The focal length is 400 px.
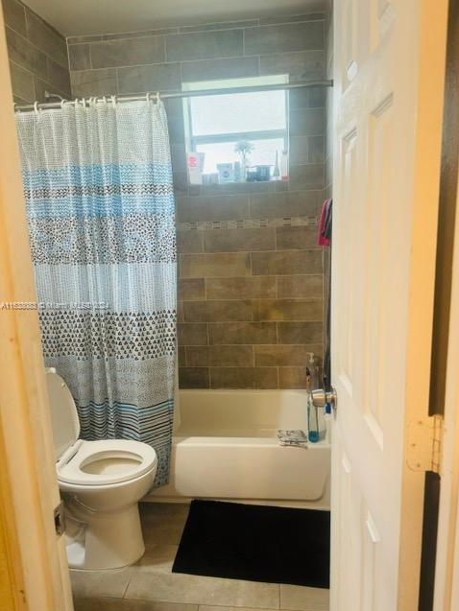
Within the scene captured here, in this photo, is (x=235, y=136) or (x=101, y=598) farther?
(x=235, y=136)

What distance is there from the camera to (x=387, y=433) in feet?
2.29

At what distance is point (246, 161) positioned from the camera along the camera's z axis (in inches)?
105

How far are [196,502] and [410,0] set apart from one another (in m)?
2.30

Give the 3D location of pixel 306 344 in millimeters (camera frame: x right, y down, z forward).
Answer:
(532, 271, 2742)

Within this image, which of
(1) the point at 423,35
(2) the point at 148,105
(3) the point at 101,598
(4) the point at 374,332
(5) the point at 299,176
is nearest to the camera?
(1) the point at 423,35

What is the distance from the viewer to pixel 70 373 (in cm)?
221

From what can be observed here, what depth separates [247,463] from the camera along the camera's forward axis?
2.10 metres

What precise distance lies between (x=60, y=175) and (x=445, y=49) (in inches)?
76.1

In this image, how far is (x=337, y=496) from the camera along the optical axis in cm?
119

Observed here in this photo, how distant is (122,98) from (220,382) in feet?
6.14

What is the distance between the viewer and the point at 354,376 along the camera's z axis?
0.96 m

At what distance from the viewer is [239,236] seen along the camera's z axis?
8.81 ft

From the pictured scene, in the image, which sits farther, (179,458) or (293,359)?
(293,359)

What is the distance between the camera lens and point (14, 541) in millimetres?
660

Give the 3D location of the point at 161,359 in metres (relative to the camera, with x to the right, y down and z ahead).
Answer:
(-0.37, 0.29, 2.16)

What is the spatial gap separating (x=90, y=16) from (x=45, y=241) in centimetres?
140

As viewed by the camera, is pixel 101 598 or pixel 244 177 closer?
pixel 101 598

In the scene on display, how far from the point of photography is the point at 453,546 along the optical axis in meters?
0.56

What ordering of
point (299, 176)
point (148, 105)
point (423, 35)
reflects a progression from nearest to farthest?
point (423, 35) → point (148, 105) → point (299, 176)

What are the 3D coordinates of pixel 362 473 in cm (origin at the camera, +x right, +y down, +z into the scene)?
(29, 37, 88)

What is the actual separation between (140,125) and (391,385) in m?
1.84

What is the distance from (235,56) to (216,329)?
5.78ft
